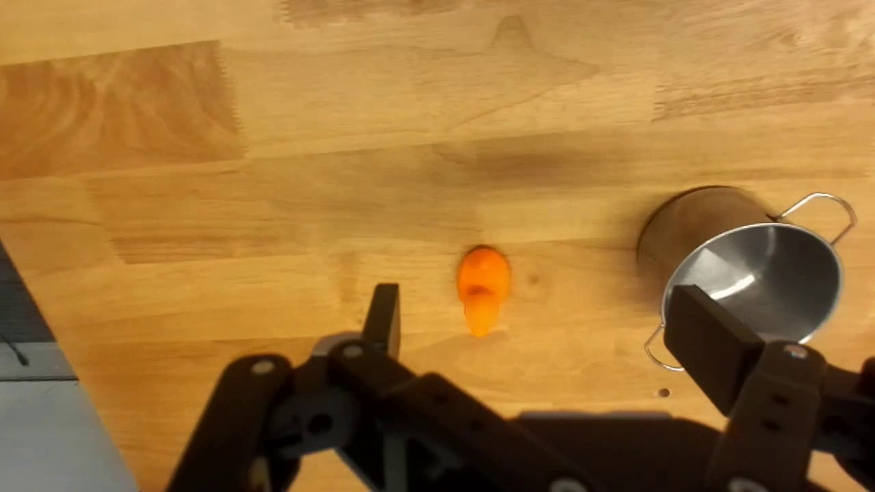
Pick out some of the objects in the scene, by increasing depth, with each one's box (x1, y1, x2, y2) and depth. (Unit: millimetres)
1. silver metal pot: [637, 187, 857, 371]; 337 mm
2. orange toy: [457, 246, 511, 337]; 337 mm

